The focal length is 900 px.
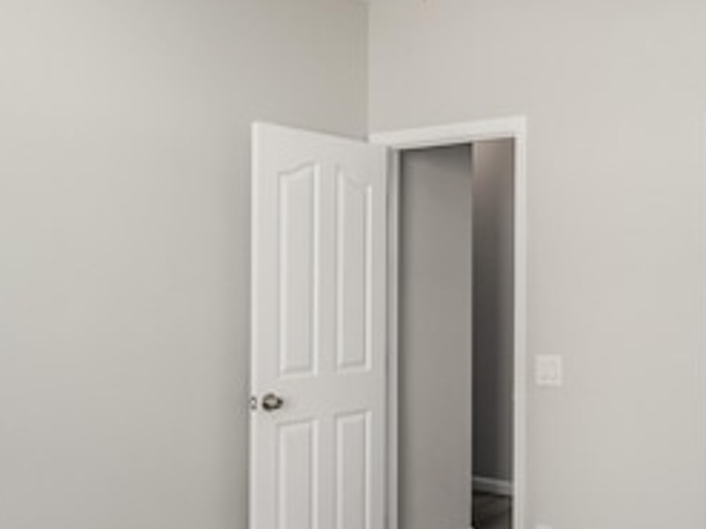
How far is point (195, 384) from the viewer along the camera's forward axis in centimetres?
362

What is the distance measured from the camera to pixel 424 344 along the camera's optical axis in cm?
451

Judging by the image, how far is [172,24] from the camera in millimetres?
3543

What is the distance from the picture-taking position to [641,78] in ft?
10.8

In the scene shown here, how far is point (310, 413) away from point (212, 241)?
0.82 meters

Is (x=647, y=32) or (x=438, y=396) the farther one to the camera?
(x=438, y=396)

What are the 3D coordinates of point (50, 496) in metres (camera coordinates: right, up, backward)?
(-0.99, -0.77, -3.21)

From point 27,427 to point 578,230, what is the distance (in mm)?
2076

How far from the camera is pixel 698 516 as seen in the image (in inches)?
123

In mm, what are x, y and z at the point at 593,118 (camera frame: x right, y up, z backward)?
(949, 573, -3426)

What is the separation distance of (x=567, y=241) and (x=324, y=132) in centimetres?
121

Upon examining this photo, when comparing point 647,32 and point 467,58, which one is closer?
point 647,32

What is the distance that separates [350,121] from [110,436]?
1734 mm

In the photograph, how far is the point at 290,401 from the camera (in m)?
3.76

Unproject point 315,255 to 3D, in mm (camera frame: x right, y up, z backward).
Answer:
(-134, 38, -3855)

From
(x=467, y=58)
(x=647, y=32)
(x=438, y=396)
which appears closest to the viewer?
(x=647, y=32)

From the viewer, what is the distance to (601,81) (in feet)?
11.2

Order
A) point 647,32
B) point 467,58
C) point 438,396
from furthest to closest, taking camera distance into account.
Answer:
point 438,396 → point 467,58 → point 647,32

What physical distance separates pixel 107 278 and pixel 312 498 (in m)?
1.27

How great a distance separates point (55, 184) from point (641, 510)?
2.39m

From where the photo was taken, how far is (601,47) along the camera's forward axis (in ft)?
11.2

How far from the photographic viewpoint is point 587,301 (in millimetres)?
3438

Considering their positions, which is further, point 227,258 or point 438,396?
point 438,396
